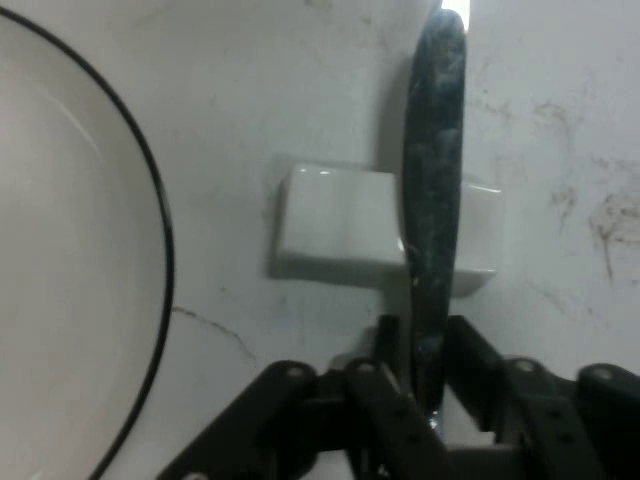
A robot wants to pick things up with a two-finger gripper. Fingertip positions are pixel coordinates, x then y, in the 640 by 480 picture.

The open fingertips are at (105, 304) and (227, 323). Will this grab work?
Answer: Yes

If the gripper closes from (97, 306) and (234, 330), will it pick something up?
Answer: Yes

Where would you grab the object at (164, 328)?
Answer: [[121, 317], [209, 330]]

